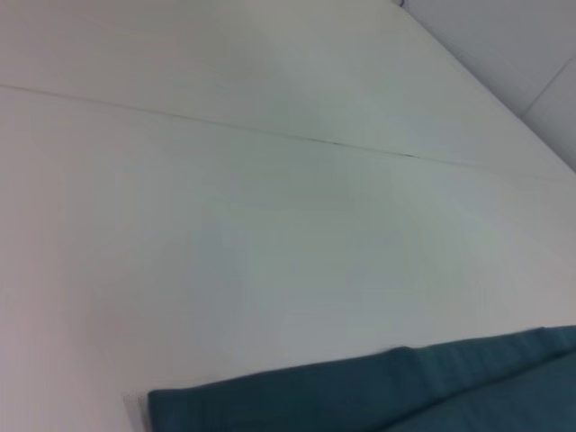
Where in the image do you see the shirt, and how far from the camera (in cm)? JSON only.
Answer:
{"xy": [404, 387], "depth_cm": 33.1}

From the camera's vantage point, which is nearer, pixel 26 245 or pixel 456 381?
pixel 26 245

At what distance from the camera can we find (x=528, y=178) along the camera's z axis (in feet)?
2.556

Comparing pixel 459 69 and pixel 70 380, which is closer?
pixel 70 380

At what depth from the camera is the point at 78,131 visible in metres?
0.367

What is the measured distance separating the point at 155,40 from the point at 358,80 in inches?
12.08

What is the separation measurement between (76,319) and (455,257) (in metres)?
0.344

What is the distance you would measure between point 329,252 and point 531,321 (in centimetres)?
20.3

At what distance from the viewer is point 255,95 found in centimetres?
54.0

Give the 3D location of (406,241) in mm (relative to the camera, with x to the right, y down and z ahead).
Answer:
(107, 19, 472)

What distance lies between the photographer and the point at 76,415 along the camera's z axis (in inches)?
9.02

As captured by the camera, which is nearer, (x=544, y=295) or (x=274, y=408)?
(x=274, y=408)

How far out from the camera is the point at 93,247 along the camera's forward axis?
11.76 inches

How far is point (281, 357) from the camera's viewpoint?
305 millimetres

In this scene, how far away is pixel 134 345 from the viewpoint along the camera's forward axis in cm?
26.6

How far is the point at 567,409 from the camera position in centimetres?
38.5

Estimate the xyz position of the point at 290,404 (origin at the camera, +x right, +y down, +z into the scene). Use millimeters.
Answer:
(4, 94, 281)

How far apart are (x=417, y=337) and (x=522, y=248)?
0.266 meters

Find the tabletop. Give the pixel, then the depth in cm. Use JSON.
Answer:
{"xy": [360, 144], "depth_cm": 58.0}
